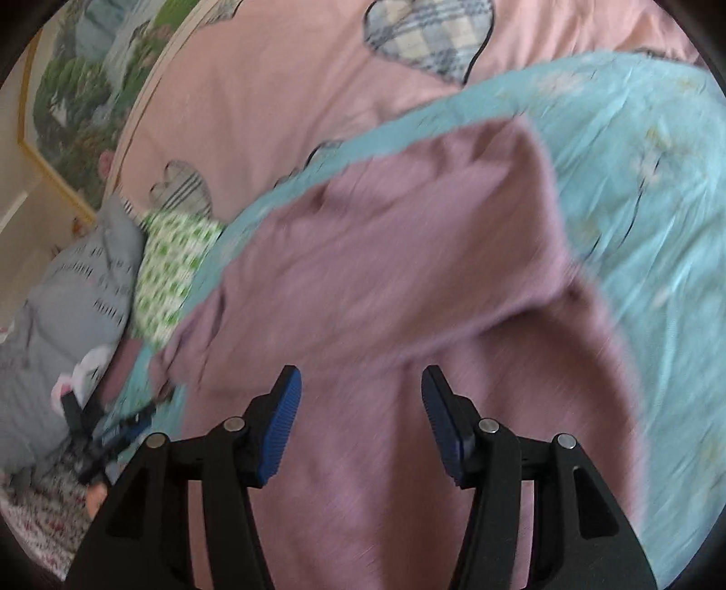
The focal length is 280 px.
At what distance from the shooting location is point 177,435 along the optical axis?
0.327 m

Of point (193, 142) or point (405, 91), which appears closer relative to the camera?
point (405, 91)

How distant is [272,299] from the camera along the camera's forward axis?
31.8cm

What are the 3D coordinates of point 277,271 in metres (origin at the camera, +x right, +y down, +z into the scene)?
(-0.101, -0.034, 0.331)

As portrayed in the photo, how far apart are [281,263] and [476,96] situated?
32.8cm

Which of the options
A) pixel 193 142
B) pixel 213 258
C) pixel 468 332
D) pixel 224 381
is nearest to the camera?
pixel 468 332

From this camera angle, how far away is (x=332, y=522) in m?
0.142

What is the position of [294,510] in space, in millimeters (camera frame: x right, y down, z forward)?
(-48, 154, 157)

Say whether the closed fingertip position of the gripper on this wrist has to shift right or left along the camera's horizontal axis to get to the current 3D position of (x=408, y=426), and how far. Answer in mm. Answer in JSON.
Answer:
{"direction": "right", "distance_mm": 29}

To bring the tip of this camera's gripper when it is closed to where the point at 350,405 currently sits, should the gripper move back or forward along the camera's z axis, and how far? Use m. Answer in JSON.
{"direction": "forward", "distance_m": 0.065}

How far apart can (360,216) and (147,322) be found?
0.605 meters

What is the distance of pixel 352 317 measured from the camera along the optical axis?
23.0cm

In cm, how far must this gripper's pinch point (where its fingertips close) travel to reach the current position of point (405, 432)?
6.2

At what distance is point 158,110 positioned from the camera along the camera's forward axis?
1.108 ft

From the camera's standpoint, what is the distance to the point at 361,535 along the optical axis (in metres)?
0.129

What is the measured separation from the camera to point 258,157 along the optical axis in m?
0.426

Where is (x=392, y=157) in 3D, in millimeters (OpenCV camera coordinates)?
(38, -164, 292)

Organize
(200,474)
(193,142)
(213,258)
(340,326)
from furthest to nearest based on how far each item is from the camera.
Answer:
(213,258) > (193,142) > (340,326) > (200,474)

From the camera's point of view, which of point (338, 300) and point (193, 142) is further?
point (193, 142)

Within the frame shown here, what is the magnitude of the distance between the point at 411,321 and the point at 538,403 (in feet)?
0.315

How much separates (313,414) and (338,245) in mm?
157

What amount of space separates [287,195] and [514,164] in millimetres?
350

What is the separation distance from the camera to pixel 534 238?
0.476ft

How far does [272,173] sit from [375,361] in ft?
1.368

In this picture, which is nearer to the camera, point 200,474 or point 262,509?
point 200,474

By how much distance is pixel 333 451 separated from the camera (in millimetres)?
178

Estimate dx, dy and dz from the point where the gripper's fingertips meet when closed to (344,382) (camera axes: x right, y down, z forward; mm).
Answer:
(-13, 27, 78)
